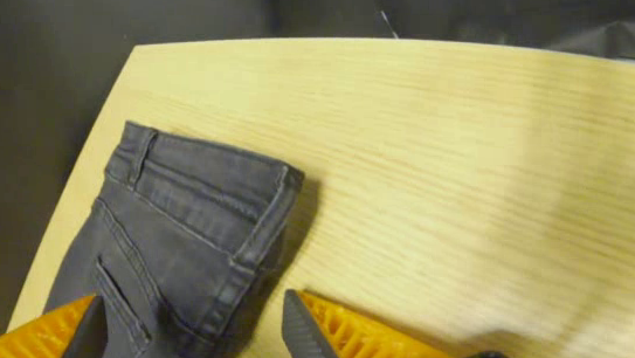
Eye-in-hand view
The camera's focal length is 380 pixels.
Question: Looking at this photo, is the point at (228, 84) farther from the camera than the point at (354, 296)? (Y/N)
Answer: Y.

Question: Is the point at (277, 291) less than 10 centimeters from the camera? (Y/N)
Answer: N.

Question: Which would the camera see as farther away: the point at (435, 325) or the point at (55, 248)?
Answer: When the point at (435, 325) and the point at (55, 248) are compared by camera distance, the farther is the point at (55, 248).

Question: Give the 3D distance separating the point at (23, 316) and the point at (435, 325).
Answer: The vector from the point at (23, 316) to the point at (435, 325) has a length of 53.4 centimeters.

